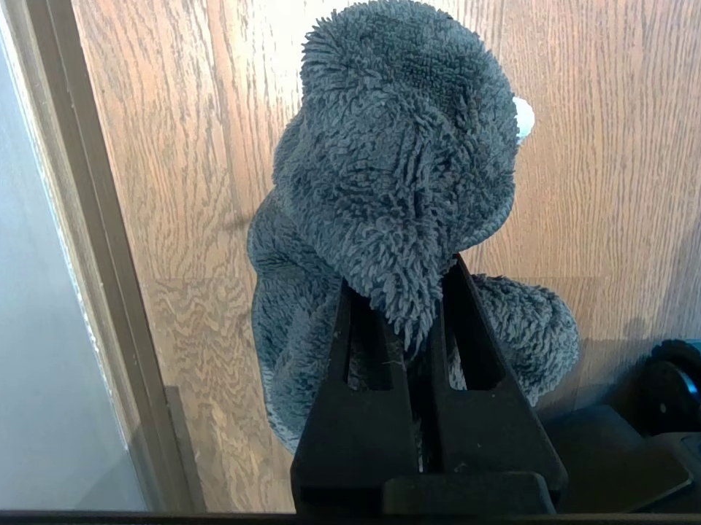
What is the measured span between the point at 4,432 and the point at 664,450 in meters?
0.504

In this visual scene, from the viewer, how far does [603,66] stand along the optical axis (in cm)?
42.4

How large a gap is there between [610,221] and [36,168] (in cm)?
53.0

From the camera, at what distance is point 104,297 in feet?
1.525

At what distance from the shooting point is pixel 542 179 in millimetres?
467

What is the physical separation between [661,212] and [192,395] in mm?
565

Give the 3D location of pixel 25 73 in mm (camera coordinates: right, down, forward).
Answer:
(-250, -146, 373)

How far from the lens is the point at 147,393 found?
54.6cm

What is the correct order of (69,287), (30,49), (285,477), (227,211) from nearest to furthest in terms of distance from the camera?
(30,49), (69,287), (227,211), (285,477)

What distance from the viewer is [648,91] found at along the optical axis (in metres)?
0.431

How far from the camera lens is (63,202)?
1.367ft

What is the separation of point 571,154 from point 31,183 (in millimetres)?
477

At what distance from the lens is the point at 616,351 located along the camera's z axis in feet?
1.781

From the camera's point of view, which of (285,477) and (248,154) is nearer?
(248,154)

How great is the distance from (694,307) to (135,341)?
24.24 inches

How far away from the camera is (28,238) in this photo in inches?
15.18

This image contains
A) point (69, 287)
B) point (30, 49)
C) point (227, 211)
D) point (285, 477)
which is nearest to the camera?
point (30, 49)

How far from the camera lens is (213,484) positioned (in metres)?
0.647

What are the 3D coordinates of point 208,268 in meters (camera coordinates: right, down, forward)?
(-0.153, 0.007, 0.518)

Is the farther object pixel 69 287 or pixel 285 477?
pixel 285 477

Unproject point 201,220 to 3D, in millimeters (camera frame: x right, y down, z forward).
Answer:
(-154, -43, 496)

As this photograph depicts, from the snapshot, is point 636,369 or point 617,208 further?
point 636,369

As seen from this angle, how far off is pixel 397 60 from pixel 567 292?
1.561ft
